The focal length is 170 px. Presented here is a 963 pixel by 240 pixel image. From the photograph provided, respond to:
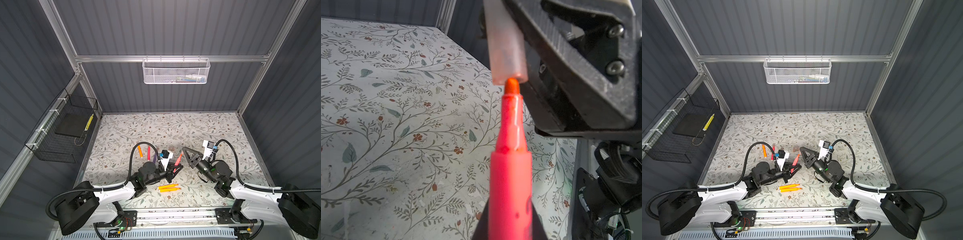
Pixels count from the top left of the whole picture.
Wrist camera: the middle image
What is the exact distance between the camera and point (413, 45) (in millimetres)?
539

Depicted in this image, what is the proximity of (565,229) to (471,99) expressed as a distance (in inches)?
13.81

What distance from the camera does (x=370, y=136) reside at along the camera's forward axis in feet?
0.966

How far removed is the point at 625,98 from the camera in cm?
6.8

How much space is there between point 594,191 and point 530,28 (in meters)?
0.377

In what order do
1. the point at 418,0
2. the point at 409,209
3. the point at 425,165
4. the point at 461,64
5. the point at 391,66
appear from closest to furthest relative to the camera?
the point at 409,209
the point at 425,165
the point at 391,66
the point at 461,64
the point at 418,0

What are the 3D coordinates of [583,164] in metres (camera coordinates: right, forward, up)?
(0.308, 0.465, -0.127)

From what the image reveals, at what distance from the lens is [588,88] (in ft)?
0.216

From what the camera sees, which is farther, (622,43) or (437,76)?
(437,76)

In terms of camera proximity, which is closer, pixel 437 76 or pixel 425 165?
pixel 425 165

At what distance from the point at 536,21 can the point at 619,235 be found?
0.483 m

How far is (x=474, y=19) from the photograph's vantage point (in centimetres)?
68.3

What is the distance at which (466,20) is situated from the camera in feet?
2.315

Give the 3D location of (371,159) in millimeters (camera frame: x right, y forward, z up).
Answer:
(-153, 271, -52)

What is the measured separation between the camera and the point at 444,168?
301 mm

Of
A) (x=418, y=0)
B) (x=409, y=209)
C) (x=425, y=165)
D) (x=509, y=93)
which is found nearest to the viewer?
(x=509, y=93)

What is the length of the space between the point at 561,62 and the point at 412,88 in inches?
15.52

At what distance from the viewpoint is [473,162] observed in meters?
0.330

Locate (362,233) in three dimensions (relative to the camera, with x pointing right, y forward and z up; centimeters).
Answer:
(-12.7, 21.5, -11.6)

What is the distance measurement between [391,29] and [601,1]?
0.620 m

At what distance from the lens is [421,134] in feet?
1.084

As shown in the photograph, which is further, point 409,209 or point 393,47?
point 393,47

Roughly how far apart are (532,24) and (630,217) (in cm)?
56.1
